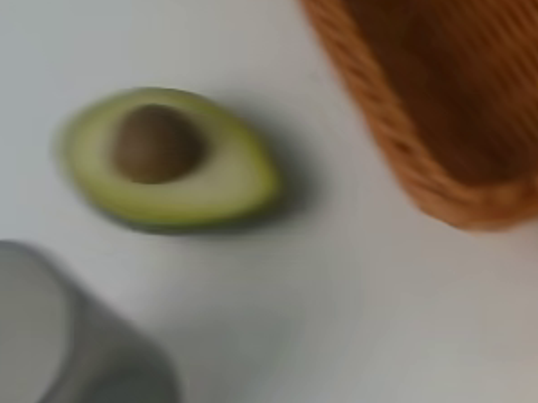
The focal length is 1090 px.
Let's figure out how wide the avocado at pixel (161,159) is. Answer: Around 6.2 centimeters.
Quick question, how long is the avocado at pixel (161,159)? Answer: Around 9.0 centimeters.
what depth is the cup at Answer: Around 38.4 centimeters.
